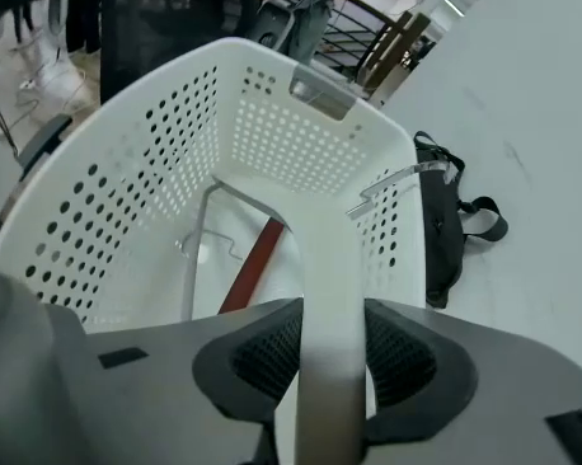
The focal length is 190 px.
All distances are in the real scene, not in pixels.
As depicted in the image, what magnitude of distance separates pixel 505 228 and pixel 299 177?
39.7 centimetres

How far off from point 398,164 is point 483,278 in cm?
31.1

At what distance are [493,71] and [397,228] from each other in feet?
2.28

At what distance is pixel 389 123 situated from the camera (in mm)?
185

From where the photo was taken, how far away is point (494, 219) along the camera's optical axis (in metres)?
0.26

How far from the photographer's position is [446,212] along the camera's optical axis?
0.978 feet

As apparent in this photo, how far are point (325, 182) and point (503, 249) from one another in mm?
367

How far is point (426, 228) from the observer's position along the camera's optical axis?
0.31m

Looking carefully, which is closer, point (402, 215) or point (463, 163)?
point (402, 215)

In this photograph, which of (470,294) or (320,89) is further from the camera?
(470,294)

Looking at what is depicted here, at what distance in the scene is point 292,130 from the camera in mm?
235

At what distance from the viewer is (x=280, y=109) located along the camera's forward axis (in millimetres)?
216

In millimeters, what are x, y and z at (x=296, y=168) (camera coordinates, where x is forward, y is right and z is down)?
(288, 7, -98)

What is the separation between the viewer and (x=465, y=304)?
0.28 meters

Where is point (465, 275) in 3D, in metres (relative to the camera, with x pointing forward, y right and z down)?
(0.300, 0.353, 0.103)

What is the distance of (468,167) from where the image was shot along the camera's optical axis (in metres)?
0.35

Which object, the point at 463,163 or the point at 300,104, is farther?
the point at 463,163

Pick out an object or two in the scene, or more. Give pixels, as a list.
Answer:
- red hanger (250, 264)
- white hanger (332, 267)
- basket (118, 205)
